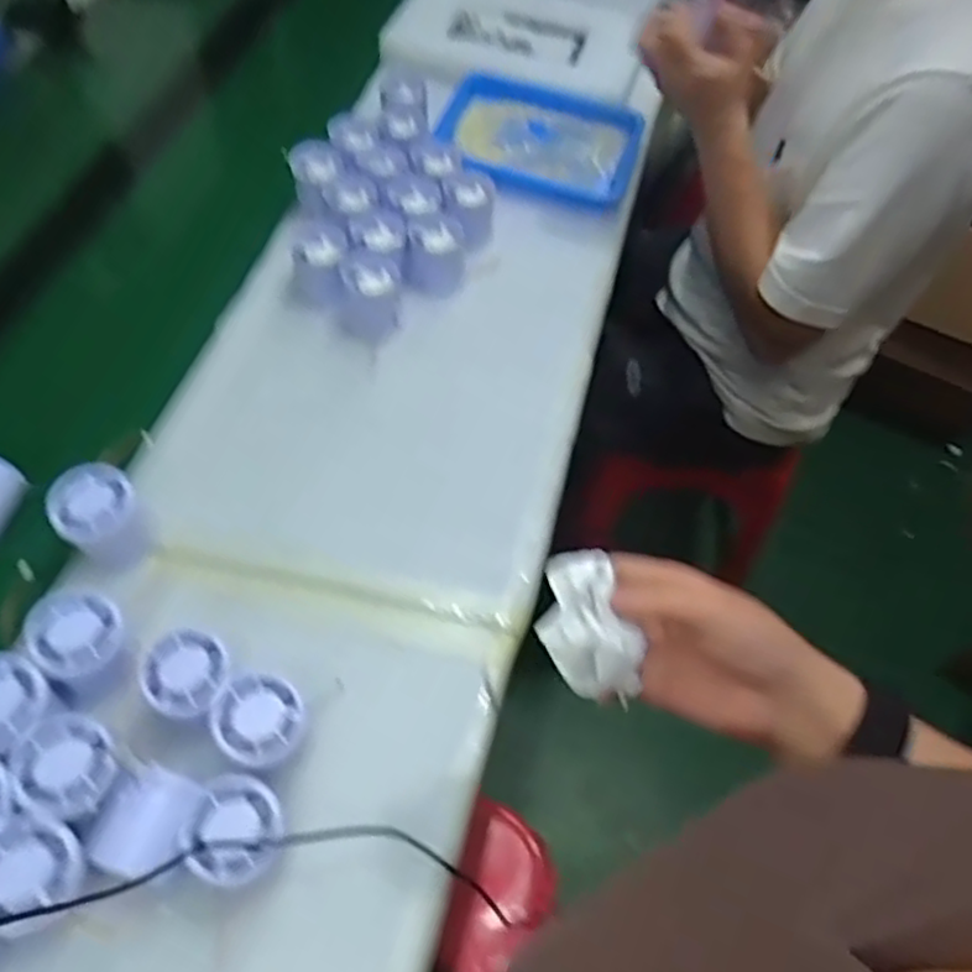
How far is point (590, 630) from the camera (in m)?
0.330
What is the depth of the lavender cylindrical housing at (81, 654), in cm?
52.3
